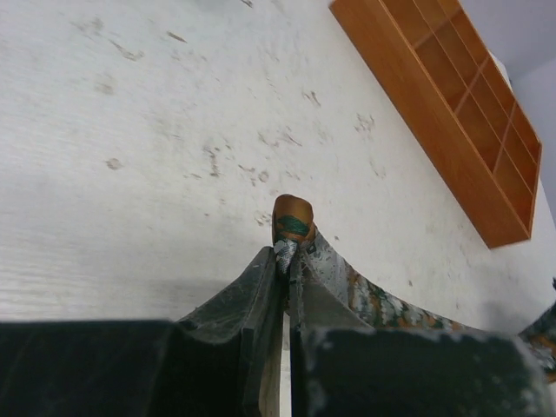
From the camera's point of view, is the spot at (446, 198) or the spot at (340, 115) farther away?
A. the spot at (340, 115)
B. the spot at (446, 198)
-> B
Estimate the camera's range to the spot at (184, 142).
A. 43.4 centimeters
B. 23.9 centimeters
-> B
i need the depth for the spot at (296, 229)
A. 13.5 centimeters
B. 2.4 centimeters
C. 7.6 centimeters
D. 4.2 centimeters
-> A
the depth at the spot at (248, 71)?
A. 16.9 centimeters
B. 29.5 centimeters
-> B
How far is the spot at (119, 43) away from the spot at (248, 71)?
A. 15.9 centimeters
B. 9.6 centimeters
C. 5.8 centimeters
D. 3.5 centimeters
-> B
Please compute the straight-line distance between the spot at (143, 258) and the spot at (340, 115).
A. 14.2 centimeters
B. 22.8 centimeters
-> B
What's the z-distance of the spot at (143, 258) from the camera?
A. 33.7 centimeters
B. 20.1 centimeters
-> B
